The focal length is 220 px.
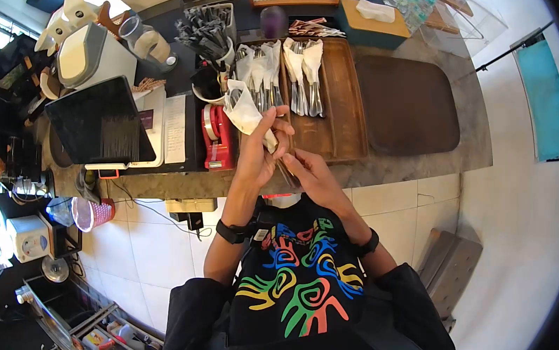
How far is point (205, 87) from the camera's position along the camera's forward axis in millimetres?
455

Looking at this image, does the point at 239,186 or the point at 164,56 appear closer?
the point at 239,186

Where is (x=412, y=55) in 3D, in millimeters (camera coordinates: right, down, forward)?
(483, -402, 568)

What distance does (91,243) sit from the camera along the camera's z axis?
157.9 centimetres

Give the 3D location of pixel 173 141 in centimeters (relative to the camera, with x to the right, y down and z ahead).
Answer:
(-25.0, -7.8, 46.5)

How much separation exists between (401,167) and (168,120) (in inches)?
25.94

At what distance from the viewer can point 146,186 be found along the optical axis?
57.6 cm

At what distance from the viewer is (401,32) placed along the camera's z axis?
47.4 centimetres

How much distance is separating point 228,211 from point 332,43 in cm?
56.2

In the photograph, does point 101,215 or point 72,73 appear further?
point 101,215

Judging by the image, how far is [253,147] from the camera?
1.051 feet

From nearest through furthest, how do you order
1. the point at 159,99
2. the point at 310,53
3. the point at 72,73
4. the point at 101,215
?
1. the point at 72,73
2. the point at 159,99
3. the point at 310,53
4. the point at 101,215

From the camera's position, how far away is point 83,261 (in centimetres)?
162.0

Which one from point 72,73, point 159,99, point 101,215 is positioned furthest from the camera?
point 101,215

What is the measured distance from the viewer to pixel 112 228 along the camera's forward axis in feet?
5.12

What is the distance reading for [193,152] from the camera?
468 mm

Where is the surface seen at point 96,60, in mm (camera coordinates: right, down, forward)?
(-383, -242, 285)

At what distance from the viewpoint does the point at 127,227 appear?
5.103ft

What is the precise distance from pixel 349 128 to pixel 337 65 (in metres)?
0.20

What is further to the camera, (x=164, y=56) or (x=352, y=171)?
(x=352, y=171)

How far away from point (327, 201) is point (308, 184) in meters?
0.04

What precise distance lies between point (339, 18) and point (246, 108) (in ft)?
1.63

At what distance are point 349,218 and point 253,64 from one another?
1.461 feet
